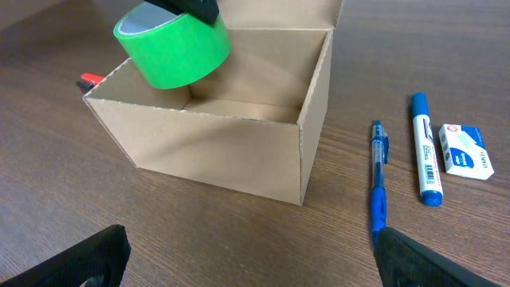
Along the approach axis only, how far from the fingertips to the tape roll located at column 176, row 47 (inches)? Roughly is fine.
6
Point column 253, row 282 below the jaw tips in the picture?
yes
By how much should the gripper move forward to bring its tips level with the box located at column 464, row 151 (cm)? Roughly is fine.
13
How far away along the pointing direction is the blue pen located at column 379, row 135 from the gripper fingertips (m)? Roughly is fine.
0.17
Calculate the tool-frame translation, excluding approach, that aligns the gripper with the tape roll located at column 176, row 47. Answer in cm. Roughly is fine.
6 left; 6 up
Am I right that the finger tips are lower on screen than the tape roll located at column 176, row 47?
yes
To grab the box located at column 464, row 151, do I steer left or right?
right
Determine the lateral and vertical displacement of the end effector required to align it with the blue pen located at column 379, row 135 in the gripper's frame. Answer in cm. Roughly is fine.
13 right; 3 down
